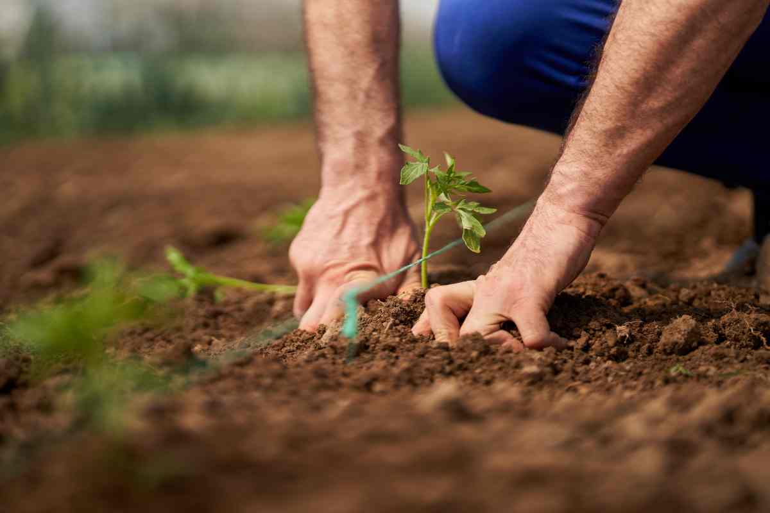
the green stem near (427, 233) length ... 3.6 in
the young green plant near (446, 200) depth (from camera) ... 37.0 in
